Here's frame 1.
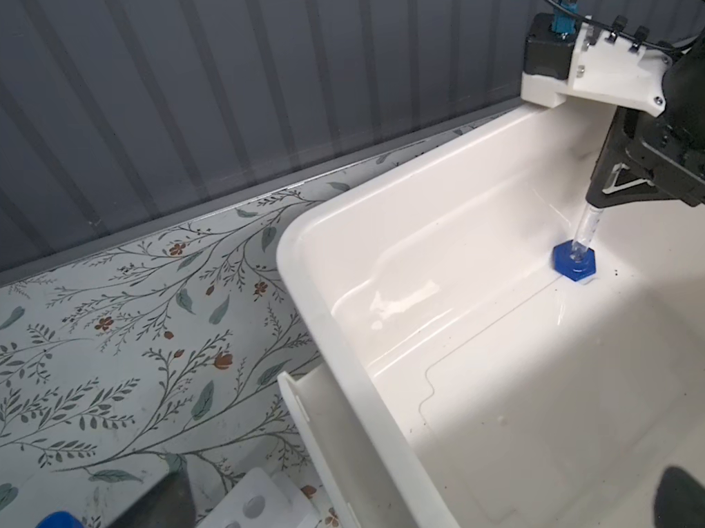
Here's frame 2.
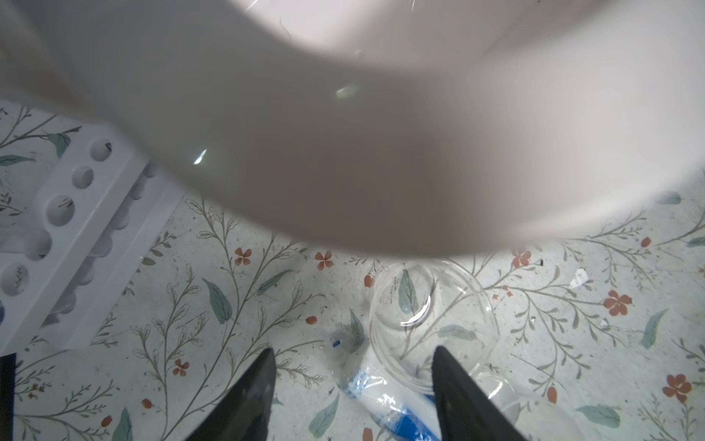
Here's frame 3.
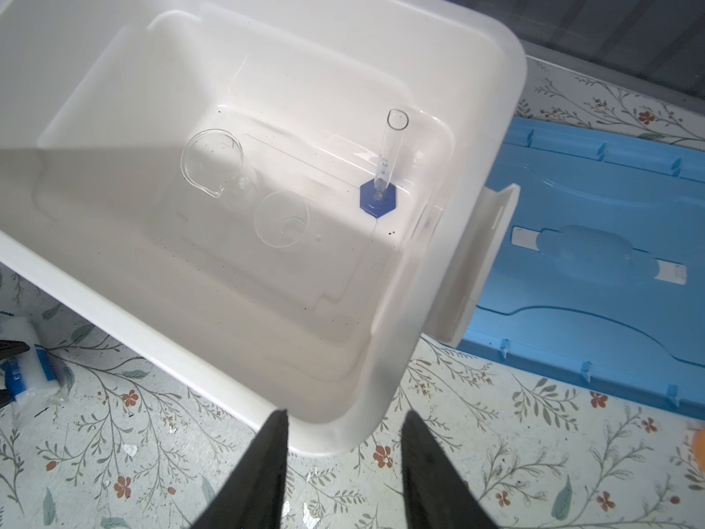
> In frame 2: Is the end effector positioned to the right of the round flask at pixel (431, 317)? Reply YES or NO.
NO
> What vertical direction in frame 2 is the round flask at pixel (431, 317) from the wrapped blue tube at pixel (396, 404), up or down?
up
